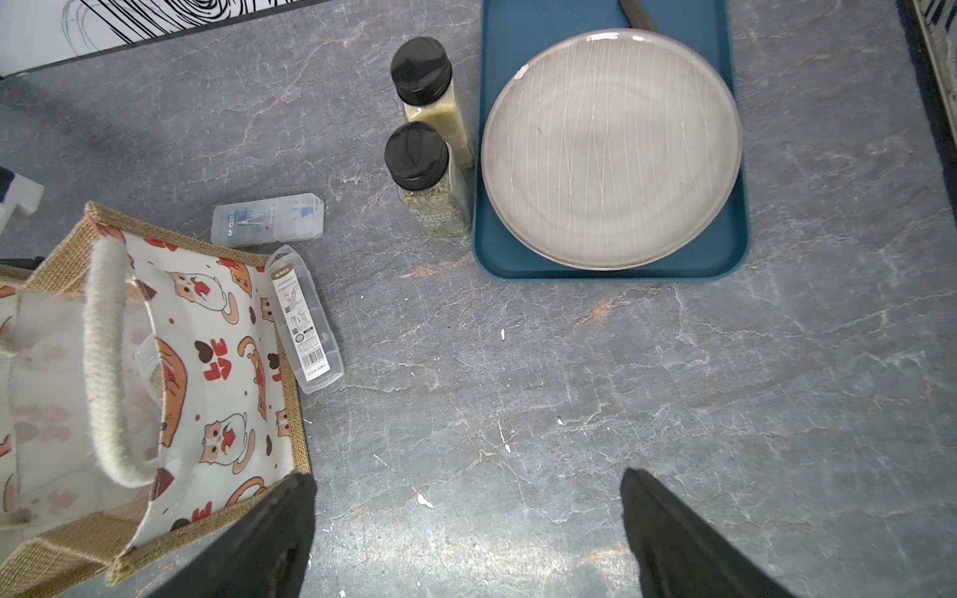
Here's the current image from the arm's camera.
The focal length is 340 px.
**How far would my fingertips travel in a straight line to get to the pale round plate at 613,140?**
about 0.298 m

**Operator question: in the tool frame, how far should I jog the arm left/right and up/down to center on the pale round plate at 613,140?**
right 0.124 m; up 0.072 m

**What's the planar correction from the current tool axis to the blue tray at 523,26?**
right 0.051 m; up 0.166 m

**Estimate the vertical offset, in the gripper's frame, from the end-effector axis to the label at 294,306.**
down 0.066 m

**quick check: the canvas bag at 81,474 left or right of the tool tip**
left

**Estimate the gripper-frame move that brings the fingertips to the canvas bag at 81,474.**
left 0.300 m; down 0.140 m; forward 0.108 m

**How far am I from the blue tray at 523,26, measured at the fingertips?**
about 0.395 m

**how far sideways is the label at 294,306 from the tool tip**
left 0.175 m

